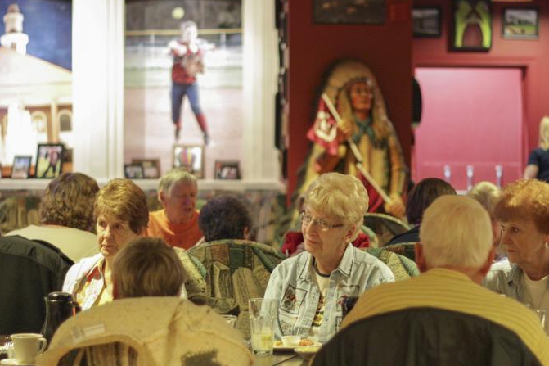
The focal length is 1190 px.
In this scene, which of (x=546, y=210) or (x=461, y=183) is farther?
(x=461, y=183)

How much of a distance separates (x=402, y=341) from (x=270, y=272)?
7.24 feet

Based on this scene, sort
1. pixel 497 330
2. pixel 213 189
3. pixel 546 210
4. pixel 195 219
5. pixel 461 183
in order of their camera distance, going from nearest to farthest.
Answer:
1. pixel 497 330
2. pixel 546 210
3. pixel 195 219
4. pixel 213 189
5. pixel 461 183

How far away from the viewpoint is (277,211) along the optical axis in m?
10.9

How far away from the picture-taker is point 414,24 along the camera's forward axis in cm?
1379

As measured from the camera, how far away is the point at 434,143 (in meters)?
15.0

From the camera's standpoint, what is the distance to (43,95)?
11572 mm

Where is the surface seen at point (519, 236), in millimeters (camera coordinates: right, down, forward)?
(801, 173, 3853)

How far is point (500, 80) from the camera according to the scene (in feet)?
48.6

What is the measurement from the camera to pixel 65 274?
4650 millimetres

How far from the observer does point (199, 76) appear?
37.7 feet

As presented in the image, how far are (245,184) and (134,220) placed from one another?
6802 millimetres

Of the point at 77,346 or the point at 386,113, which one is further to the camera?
the point at 386,113

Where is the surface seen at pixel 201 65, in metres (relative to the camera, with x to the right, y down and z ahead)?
(-0.70, -1.13, 11.50)

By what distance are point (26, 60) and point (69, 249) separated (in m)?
7.08

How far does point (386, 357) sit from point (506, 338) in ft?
0.87

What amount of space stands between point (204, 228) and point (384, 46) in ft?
14.7

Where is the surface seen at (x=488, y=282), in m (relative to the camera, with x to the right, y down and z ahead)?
(0.73, 0.34, 4.02)

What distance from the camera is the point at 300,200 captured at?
8.49m

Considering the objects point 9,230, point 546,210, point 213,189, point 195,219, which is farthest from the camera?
point 213,189

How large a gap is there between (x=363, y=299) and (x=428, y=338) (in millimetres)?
216

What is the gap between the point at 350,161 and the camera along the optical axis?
30.5 feet

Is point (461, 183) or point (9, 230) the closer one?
point (9, 230)
